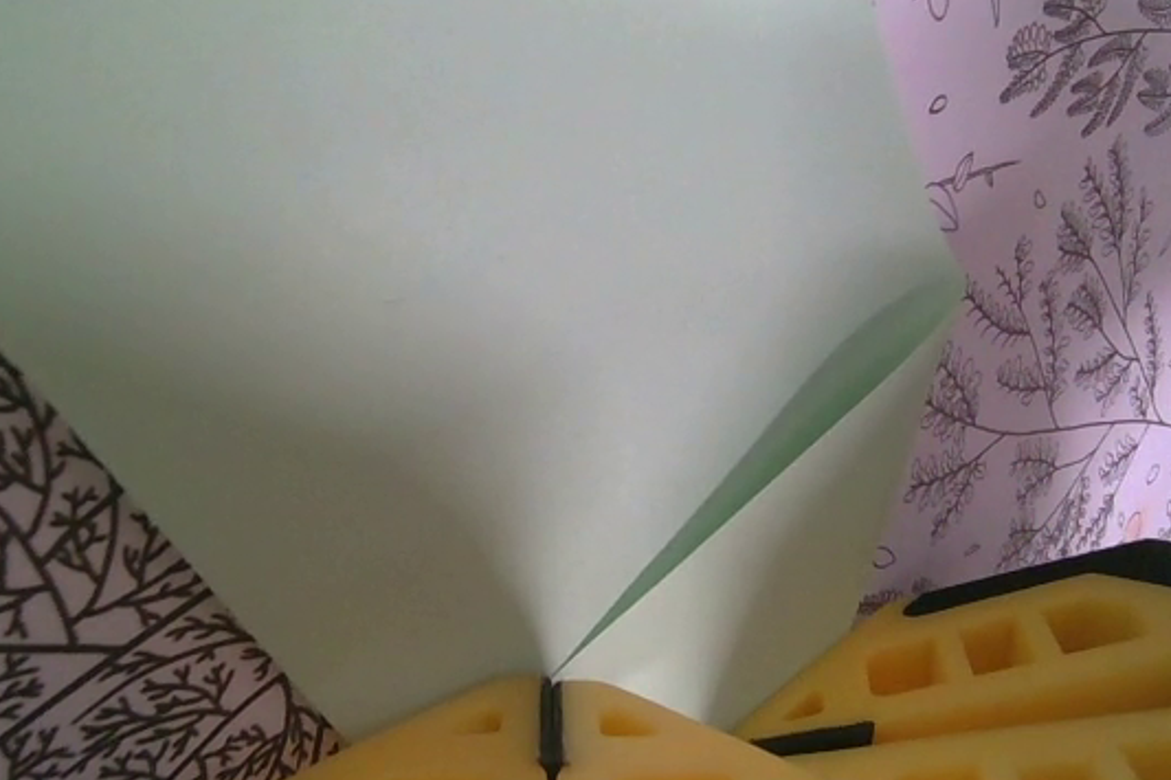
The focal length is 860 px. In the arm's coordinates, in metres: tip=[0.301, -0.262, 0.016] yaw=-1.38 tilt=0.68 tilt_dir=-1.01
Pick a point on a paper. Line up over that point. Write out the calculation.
Paper: at (420, 223)
Where the gripper would land: (538, 715)
Offset right in the image ≈ -0.013 m
Offset up in the image ≈ 0.053 m
Image right, in the arm's axes = (cos(yaw), sin(yaw)) = (cos(-1.38), sin(-1.38)) = (0.190, -0.982)
Image up, in the arm's axes = (-sin(yaw), cos(yaw)) = (0.982, 0.190)
Move = offset right × image right + offset up × image up = -0.013 × (0.190, -0.982) + 0.053 × (0.982, 0.190) = (0.050, 0.023) m
Goal = tip + move = (0.301, -0.262) + (0.050, 0.023) = (0.351, -0.239) m
Distance to move = √(0.050² + 0.023²) = 0.055 m
Lined up already (within 0.02 m)? 0.055 ≥ 0.02, so no
